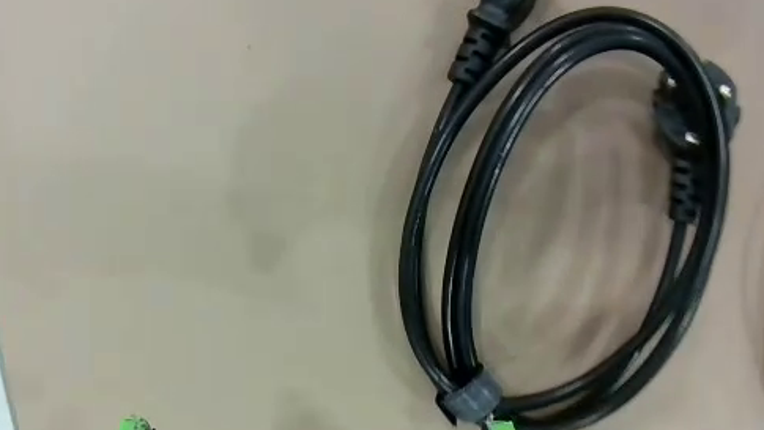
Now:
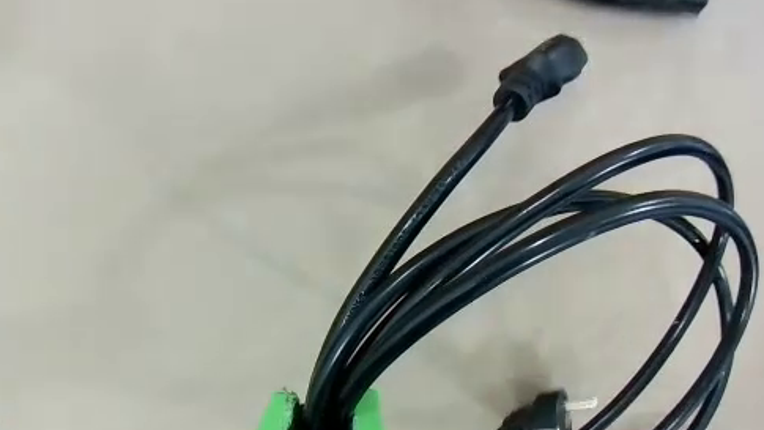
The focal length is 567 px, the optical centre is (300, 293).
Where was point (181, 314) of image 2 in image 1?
[225, 67]
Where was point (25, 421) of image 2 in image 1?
[31, 299]
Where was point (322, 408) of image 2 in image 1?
moved
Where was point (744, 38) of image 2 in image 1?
out of view
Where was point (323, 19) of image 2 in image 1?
out of view
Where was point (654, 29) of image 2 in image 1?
out of view
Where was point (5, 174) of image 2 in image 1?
out of view
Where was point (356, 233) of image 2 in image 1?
out of view
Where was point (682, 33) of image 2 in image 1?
out of view
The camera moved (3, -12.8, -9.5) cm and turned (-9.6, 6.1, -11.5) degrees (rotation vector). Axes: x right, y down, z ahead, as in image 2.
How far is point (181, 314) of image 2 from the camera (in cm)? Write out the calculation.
In image 1: (225, 67)
Lens distortion: too large to triangulate
Depth ~ 26.8 cm
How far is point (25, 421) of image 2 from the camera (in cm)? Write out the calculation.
In image 1: (31, 299)
Lens distortion: too large to triangulate
Depth ~ 29.0 cm
